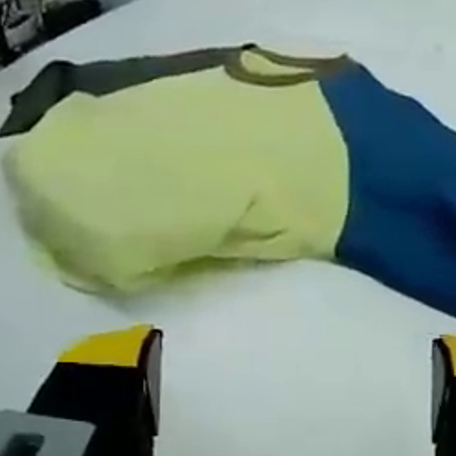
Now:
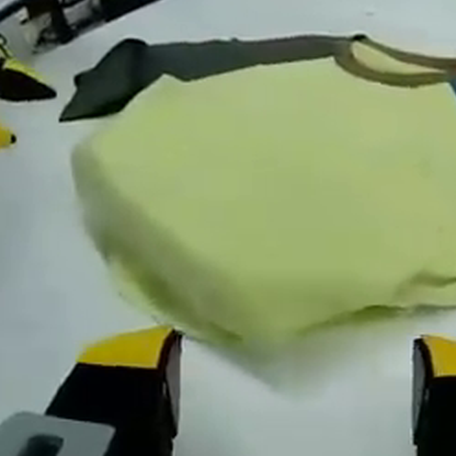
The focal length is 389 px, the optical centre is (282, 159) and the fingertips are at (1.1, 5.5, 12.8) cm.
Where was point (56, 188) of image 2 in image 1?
out of view
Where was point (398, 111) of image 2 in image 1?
[268, 108]
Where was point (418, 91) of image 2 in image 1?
[289, 89]
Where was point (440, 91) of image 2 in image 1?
[308, 87]
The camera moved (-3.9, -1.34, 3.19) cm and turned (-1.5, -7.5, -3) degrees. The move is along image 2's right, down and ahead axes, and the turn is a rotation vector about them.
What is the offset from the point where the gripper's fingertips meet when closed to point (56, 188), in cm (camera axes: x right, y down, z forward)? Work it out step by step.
Same point in image 1: out of view, so can't triangulate
Estimated depth ~ 27.7 cm
Right of the camera ~ -18.3 cm
Down from the camera ~ 2.3 cm
Offset = (right, down, depth) - fingertips = (-18.3, 2.3, 27.7) - (1.1, 5.5, 12.8) = (-19.4, -3.2, 14.9) cm
Is that point where the fingertips would close? no
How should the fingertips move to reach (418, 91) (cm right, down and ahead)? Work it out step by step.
Same point in image 1: (289, 89)
Lens distortion: too large to triangulate
Estimated depth ~ 28.8 cm
Right of the camera ~ 10.6 cm
Down from the camera ~ -5.4 cm
Offset = (right, down, depth) - fingertips = (10.6, -5.4, 28.8) - (1.1, 5.5, 12.8) = (9.5, -10.9, 16.0) cm
Is that point where the fingertips would close? no
